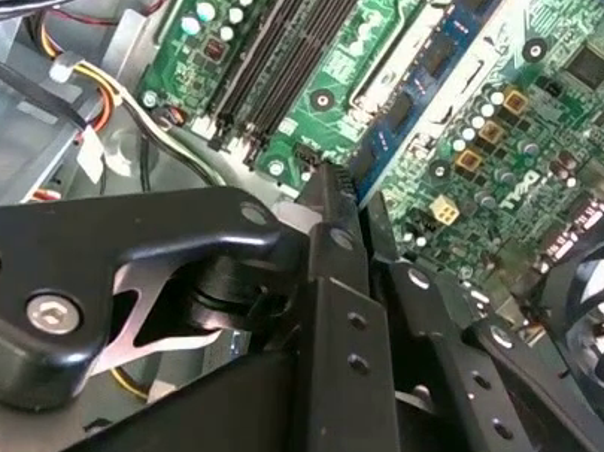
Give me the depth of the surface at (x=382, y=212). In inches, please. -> roughly 6.1 in
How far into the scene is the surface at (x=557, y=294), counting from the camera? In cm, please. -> roughly 28.4 cm
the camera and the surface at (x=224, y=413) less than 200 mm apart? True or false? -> true
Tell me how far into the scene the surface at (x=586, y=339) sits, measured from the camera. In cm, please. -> roughly 26.4 cm
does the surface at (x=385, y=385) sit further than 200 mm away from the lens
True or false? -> false
